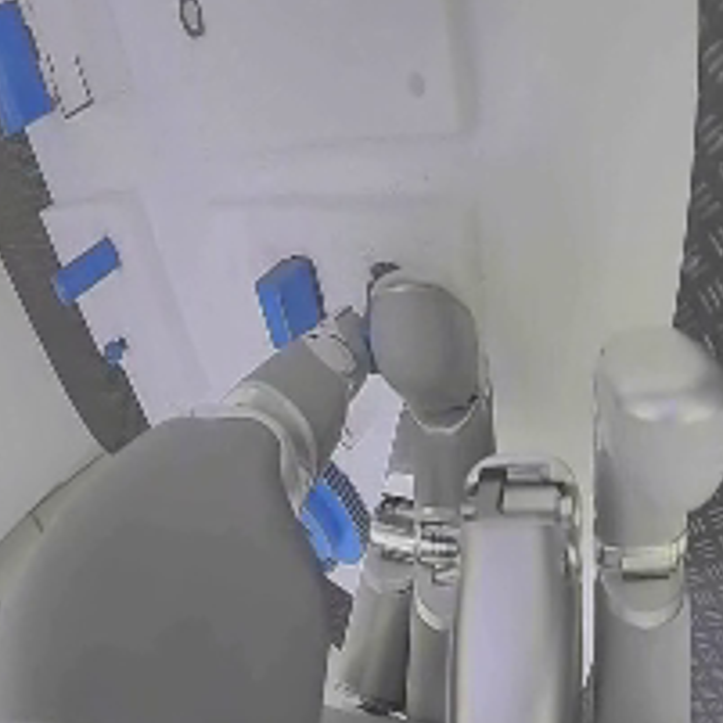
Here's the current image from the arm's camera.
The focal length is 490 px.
is the camera less than 900 mm away from pixel x=23, y=264
Yes or no?
Answer: yes
How far is pixel x=483, y=185 from pixel x=275, y=210? Tell me briefly.
Answer: Straight line: 74 mm.
Does pixel x=246, y=282 appear closer to the camera than pixel x=455, y=246 in this picture? Yes or no?
Answer: no
Say whether pixel x=573, y=232 is located less than 50 mm from the camera that shot this. Yes or no?
Answer: no
Figure out whether pixel x=275, y=210 or pixel x=379, y=419 is nearer the camera. Tell me briefly.
Answer: Closer: pixel x=275, y=210
In this image, is pixel x=483, y=185 over 170 mm away from the camera? Yes or no?
Answer: no
